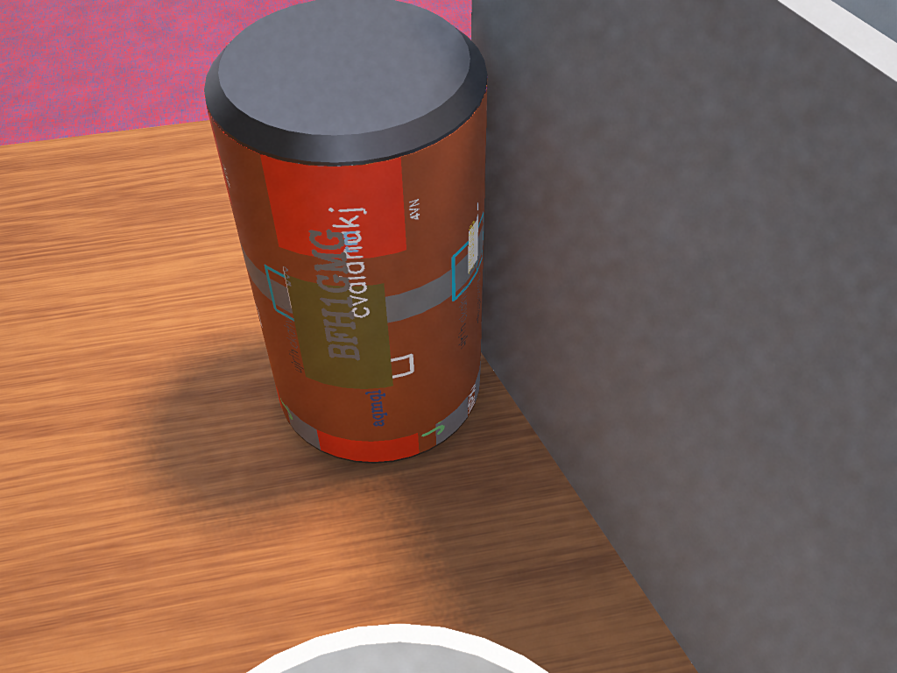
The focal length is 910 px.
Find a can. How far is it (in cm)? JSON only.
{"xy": [360, 216], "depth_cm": 20.2}
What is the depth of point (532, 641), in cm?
24.3
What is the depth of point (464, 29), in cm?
207.0
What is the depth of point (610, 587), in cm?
25.3
